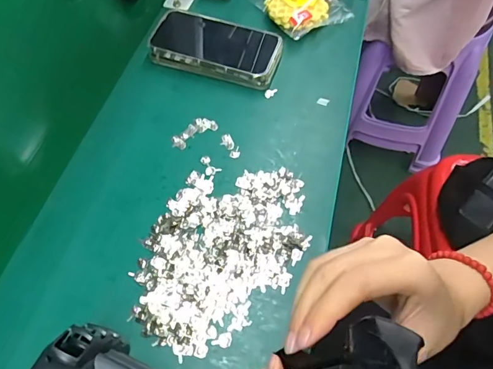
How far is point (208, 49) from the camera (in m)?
0.526
